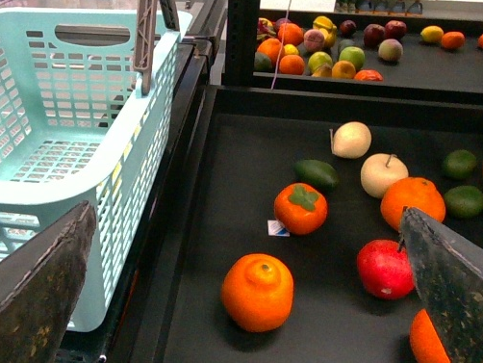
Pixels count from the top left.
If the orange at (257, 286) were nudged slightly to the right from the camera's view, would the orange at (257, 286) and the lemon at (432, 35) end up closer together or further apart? closer together
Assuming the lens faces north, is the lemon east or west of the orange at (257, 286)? east
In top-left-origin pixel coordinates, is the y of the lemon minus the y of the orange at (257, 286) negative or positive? negative
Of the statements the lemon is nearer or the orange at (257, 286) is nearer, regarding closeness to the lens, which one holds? the orange is nearer
